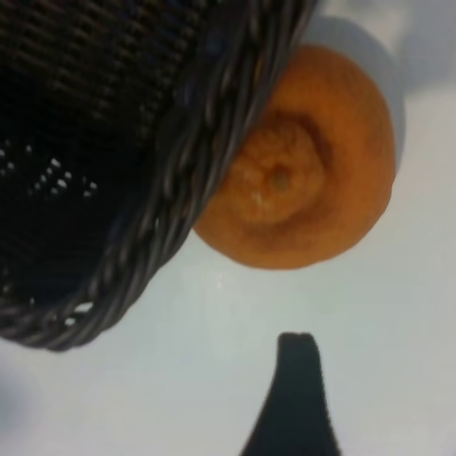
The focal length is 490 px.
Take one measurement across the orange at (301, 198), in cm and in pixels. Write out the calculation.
Real span ≈ 9.0 cm
Edge pixels: (261, 267), (370, 80)
Span in the image = √((370 - 261)² + (267 - 80)²) = 216 px
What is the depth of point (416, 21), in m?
0.216
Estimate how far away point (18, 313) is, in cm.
16.6
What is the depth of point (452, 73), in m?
0.218
